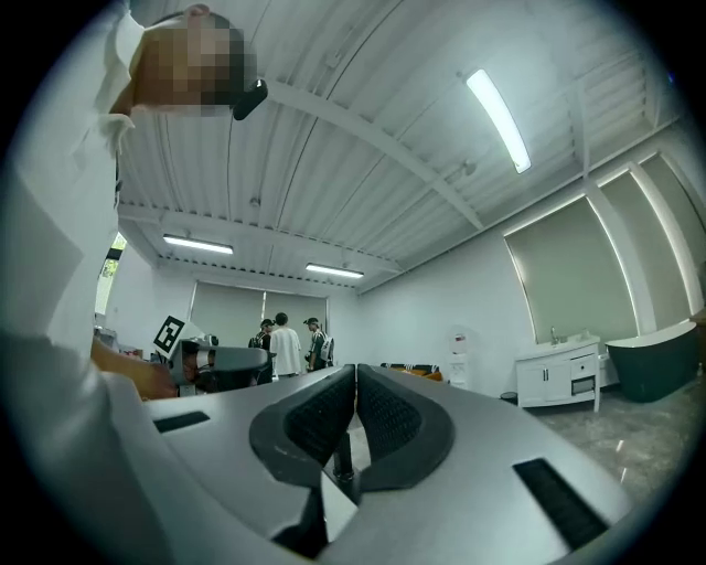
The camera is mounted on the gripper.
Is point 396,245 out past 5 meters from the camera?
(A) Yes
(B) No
(B) No
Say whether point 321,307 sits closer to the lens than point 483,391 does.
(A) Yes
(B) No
(B) No
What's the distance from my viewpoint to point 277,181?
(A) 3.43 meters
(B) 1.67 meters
(B) 1.67 meters
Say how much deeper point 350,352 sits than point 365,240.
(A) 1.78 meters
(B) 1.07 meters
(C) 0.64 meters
(A) 1.78 meters
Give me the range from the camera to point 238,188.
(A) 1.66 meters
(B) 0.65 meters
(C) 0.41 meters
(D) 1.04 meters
(A) 1.66 meters
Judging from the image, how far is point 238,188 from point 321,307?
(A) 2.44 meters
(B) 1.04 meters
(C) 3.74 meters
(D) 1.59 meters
(C) 3.74 meters
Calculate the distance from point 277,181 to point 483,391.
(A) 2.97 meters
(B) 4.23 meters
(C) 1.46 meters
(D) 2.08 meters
(B) 4.23 meters
